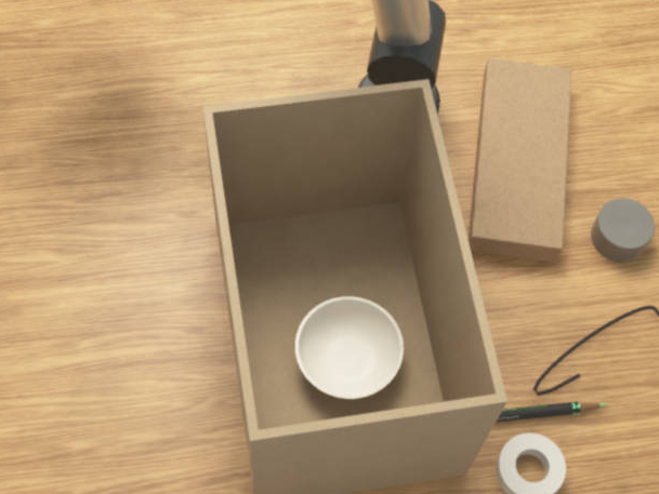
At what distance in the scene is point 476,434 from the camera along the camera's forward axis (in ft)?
3.16

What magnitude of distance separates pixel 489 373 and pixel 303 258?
0.32 metres

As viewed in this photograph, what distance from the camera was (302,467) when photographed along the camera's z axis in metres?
0.97

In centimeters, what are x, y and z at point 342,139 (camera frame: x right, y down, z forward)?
(1.2, -10.0, 107.4)

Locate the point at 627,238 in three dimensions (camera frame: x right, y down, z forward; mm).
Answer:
(301, -9, 1167)

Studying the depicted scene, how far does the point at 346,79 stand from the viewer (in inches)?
50.31

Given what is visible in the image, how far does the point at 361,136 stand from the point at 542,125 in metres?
0.24

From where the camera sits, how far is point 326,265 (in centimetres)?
117.6

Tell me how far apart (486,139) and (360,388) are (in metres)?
0.30

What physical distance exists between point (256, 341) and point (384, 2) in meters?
0.35

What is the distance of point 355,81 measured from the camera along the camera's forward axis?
127.7cm

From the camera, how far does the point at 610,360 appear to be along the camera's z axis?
1146 mm

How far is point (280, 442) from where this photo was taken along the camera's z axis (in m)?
0.89

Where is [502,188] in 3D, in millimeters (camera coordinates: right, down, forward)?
(178, -60, 1186)

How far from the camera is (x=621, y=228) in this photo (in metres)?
1.17

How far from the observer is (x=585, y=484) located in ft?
3.58
